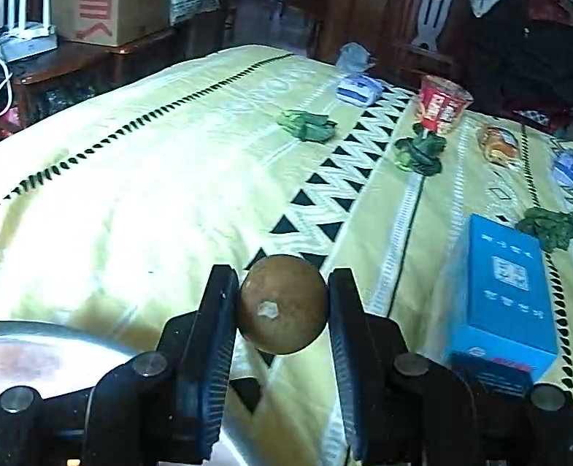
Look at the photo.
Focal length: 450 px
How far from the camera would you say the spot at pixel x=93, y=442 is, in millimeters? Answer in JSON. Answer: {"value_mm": 58}
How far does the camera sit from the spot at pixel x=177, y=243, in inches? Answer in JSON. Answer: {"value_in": 20.0}
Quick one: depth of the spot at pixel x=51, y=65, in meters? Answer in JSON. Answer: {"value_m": 1.182}
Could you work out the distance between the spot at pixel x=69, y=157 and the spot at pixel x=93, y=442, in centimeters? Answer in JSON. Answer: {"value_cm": 60.6}
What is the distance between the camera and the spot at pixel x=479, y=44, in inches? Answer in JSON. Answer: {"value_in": 55.3}
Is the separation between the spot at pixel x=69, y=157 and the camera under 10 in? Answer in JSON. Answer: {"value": false}
